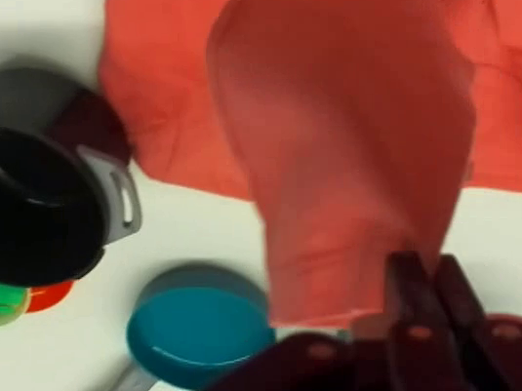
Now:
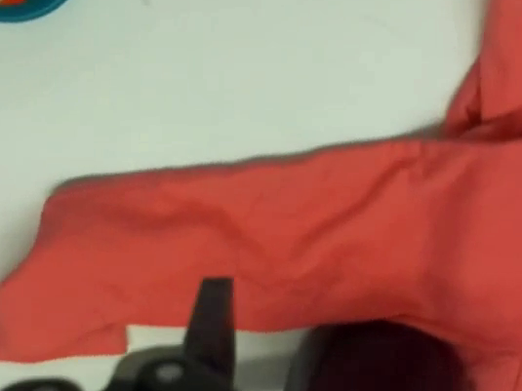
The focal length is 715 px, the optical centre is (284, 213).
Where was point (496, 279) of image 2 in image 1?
[149, 40]
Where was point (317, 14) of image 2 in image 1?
out of view
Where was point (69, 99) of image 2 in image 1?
out of view
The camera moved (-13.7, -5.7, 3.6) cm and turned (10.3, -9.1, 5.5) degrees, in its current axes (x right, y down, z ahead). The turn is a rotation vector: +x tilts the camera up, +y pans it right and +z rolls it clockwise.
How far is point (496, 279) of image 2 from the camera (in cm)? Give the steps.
Match in image 1: (149, 40)
Lens distortion: small
With the camera's turn undone = (149, 40) rotated by (-10.3, 9.1, -5.5) degrees = (257, 181)
Disparity in x = 257 - 496 = -239 px
Pixels from centre = 257 - 284 = -27 px
Depth = (focal length * move right - pixels from centre * move ahead) / disparity = (715 * (-13.7) - (-27) * 3.6) / (-239) = (-9795.5 - (-97.2)) / (-239) = -9698.3 / (-239) = 40.6 cm
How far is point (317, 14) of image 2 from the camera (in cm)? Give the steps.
Match in image 1: out of view, so can't triangulate
Estimated depth: about 35.6 cm
